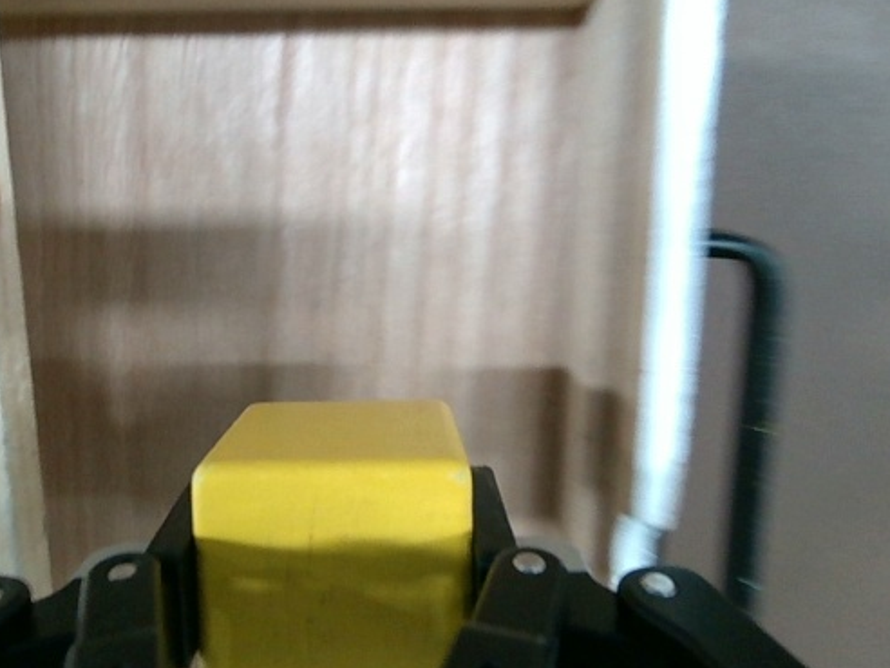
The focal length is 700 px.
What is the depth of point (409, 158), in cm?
22.1
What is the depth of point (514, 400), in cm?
22.8
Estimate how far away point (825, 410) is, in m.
0.33
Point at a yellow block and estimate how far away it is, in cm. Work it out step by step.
Pixel: (331, 505)
Endpoints: (196, 539), (469, 539)
Size in the image = 469 - 196 = 273 px
Real size ~ 5.0 cm
Depth = focal length * real size / size in the image = 700 * 5.0 / 273 = 12.8 cm
